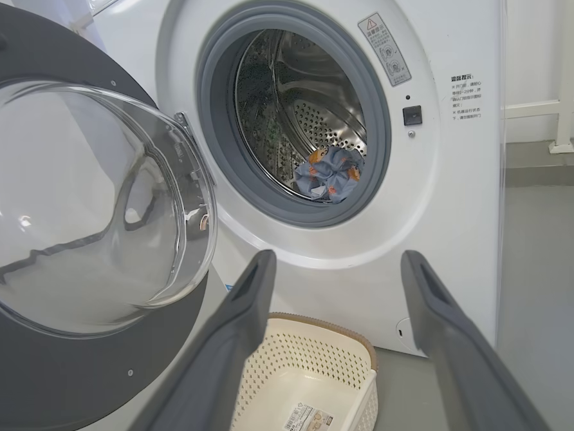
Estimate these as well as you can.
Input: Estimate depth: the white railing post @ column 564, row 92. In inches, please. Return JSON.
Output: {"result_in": 29.7}
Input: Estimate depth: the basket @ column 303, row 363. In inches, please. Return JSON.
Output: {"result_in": 23.3}
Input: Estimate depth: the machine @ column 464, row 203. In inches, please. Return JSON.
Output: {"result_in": 13.5}
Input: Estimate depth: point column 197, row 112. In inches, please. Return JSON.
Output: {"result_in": 20.6}
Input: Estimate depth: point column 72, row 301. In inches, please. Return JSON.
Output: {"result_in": 12.6}
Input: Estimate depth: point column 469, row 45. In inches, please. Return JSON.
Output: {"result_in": 10.5}
